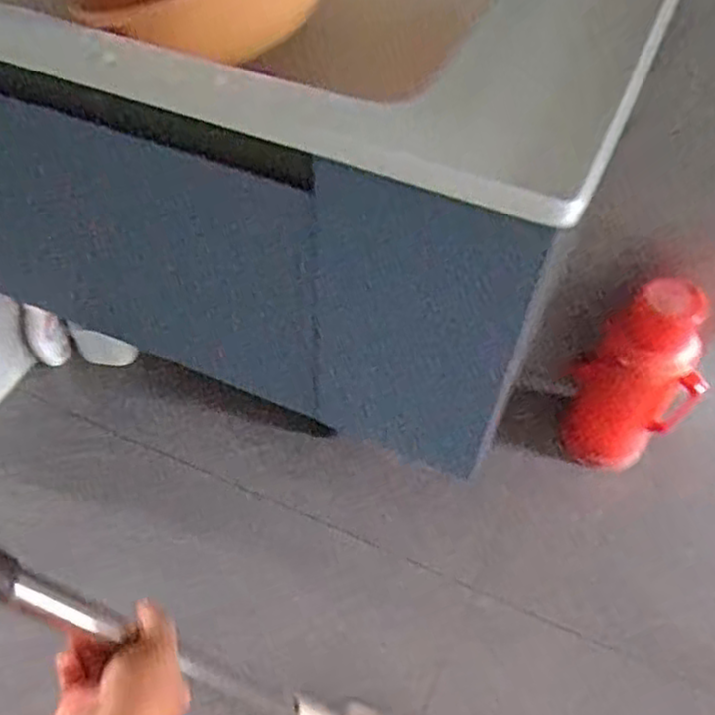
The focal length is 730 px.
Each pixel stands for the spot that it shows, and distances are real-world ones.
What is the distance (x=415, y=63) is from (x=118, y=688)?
116.3 centimetres

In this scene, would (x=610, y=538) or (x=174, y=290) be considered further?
(x=610, y=538)

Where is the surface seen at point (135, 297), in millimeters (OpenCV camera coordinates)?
(-344, -88, 1122)

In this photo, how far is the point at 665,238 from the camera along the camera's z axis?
123.2 centimetres

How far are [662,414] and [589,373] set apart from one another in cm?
15.2

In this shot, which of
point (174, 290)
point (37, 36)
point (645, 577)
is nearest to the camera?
point (37, 36)

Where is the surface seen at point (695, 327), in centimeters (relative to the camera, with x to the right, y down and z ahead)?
(53.7, -4.1, 120.3)

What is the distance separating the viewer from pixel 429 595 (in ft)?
4.333

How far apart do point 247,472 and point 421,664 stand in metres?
0.500

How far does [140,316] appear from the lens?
44.94 inches

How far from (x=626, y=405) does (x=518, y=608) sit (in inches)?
16.19

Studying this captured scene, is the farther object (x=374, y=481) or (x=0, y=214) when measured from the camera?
(x=374, y=481)

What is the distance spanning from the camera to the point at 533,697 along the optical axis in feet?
3.934

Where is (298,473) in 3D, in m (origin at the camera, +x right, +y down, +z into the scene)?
(-0.120, 0.236, 1.427)

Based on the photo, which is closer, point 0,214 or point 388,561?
point 0,214

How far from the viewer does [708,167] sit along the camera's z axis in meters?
1.174

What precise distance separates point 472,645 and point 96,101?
104.1cm

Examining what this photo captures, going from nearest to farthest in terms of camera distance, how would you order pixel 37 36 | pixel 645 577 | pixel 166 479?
1. pixel 37 36
2. pixel 645 577
3. pixel 166 479

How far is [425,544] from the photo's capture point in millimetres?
1351

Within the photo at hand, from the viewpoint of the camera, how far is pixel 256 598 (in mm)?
1326

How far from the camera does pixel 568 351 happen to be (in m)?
1.345

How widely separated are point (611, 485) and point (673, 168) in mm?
582

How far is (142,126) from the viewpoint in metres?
0.843
